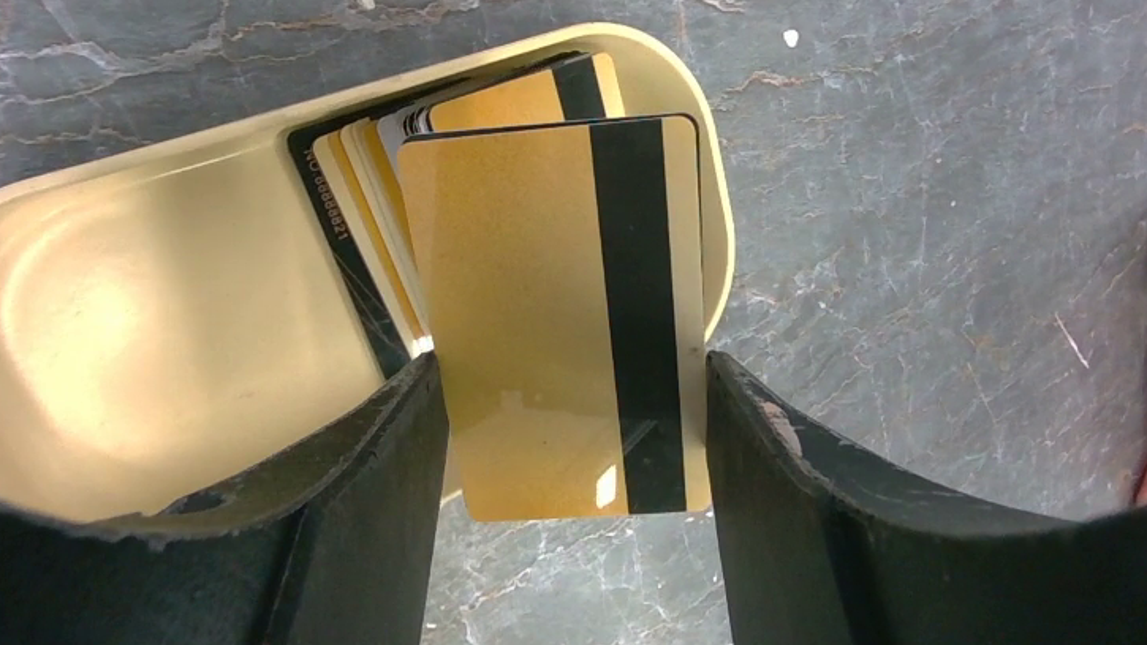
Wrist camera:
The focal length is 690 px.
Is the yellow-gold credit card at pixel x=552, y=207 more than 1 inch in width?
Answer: yes
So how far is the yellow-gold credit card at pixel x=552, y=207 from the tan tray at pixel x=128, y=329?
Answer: 4.5 inches
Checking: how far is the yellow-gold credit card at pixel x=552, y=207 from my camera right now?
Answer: 4.9 inches
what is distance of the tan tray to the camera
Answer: 6.4 inches
